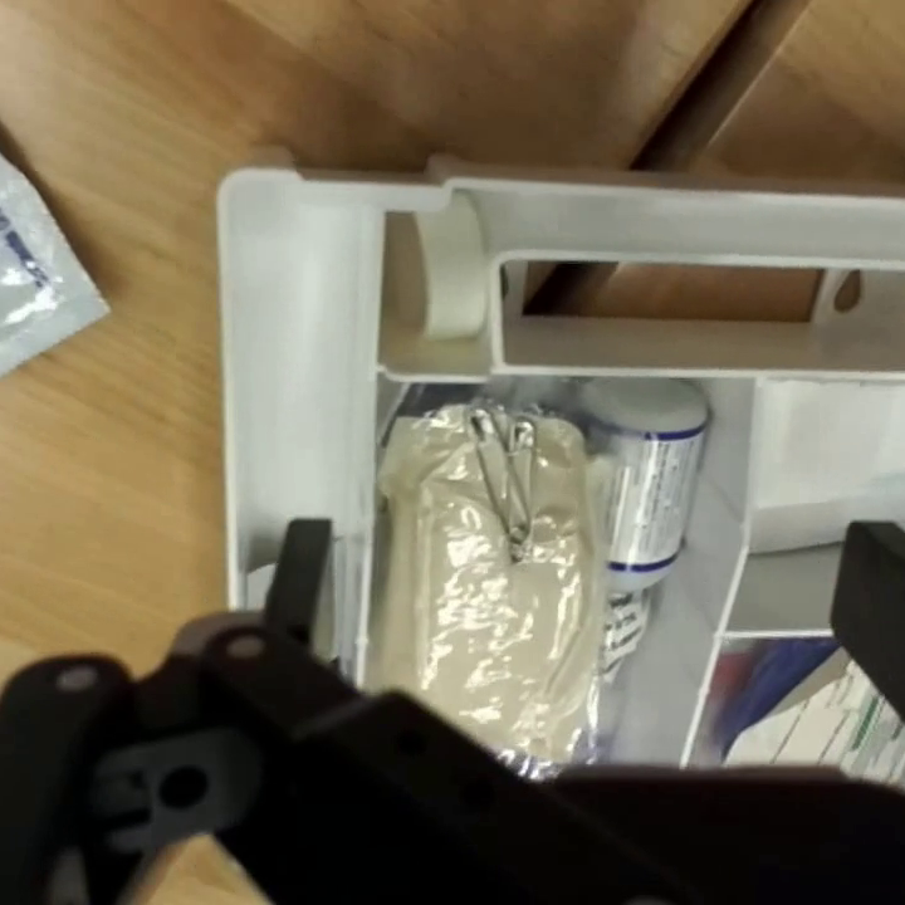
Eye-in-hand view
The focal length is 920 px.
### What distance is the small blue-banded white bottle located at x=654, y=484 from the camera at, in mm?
227 mm

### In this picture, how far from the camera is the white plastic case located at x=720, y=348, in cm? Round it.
23 cm

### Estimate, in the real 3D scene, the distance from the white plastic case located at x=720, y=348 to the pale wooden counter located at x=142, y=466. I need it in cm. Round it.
15 cm

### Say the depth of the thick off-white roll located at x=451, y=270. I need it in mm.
191 mm

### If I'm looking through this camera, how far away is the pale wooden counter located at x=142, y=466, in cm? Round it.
25 cm

